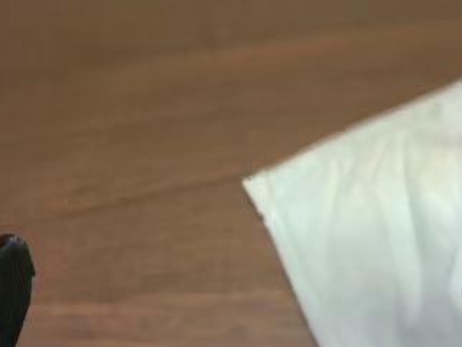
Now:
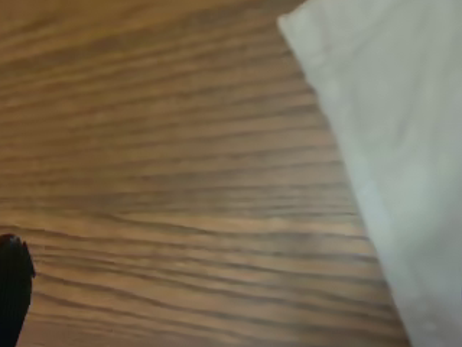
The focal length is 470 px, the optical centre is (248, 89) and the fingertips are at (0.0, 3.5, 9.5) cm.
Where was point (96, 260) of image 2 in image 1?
[94, 332]
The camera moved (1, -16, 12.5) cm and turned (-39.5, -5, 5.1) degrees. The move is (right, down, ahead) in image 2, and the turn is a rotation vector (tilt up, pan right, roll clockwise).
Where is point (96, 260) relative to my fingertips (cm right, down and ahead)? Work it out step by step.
Same point in image 1: (94, 332)
Lens distortion: small
Corrected for the turn = (94, 332) rotated by (39.5, 5, -5.1) degrees = (158, -4)
Shift in y = -4 - 260 = -264 px
Pixels from centre = -4 - 89 = -93 px
Depth = (focal length · move down - pixels from centre · move ahead) / shift = (470 · (-16) - (-93) · 12.5) / (-264) = (-7520 - (-1162.5)) / (-264) = -6357.5 / (-264) = 24.1 cm
Right of the camera ≈ -7.9 cm
Down from the camera ≈ 8.9 cm
Offset = (right, down, depth) - fingertips = (-7.9, 8.9, 24.1) - (0.0, 3.5, 9.5) = (-7.9, 5.4, 14.6) cm
If I closed now, would that point be between the fingertips? no
